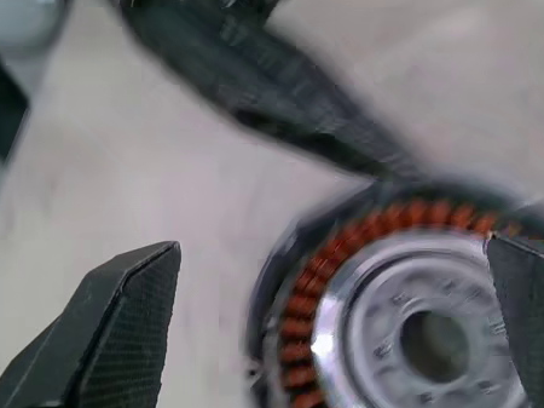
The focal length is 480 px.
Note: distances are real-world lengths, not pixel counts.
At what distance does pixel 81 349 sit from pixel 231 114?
0.063 meters

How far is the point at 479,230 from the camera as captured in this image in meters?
0.131

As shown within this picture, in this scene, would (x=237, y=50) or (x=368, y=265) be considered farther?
(x=368, y=265)

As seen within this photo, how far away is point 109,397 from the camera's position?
0.065 m

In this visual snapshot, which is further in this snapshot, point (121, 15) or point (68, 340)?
point (121, 15)

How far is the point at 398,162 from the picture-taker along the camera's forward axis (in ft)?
0.315

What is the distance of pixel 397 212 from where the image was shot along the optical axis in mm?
136

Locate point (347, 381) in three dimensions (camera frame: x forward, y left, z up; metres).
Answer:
(0.122, -0.020, -0.046)

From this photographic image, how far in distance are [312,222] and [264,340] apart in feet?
0.119

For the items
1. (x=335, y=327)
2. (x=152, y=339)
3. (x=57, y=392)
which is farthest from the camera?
(x=335, y=327)

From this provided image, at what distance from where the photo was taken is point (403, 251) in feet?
0.434

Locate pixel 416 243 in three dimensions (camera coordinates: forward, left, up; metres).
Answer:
(0.132, -0.041, -0.011)

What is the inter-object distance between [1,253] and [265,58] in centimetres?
12.5

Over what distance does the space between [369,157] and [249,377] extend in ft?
0.219

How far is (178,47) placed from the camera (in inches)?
4.31

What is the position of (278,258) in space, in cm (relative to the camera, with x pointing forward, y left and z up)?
(13.7, -0.2, -1.6)

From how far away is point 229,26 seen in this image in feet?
0.344

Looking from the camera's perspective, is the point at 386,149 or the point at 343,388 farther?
the point at 343,388

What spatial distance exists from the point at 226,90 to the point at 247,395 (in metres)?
0.082

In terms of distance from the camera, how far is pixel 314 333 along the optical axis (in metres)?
0.127

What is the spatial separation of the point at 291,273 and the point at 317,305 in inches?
0.46

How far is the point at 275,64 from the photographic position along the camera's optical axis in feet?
0.332

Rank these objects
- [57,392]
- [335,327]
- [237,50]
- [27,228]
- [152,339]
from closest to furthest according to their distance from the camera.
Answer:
1. [57,392]
2. [152,339]
3. [237,50]
4. [335,327]
5. [27,228]
